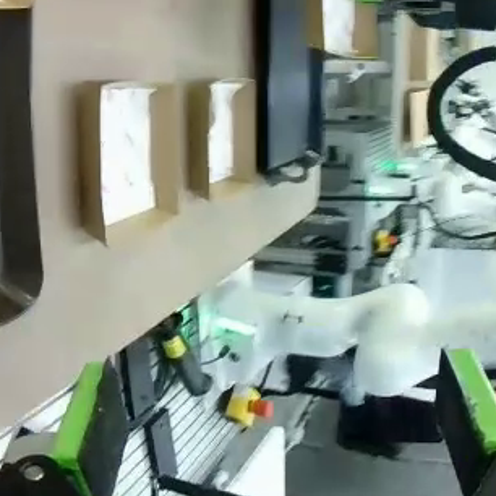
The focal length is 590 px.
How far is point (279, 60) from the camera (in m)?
0.939
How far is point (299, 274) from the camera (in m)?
2.712
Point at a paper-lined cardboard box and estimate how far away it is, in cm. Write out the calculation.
Pixel: (128, 119)
Opposite edges: (129, 83), (129, 239)
Size in pixels = 239 - 83 = 156 px
True size ≈ 15.4 cm
Depth = focal length · true size / size in pixels = 590 · 15.4 / 156 = 58.2 cm
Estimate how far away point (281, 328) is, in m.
1.070
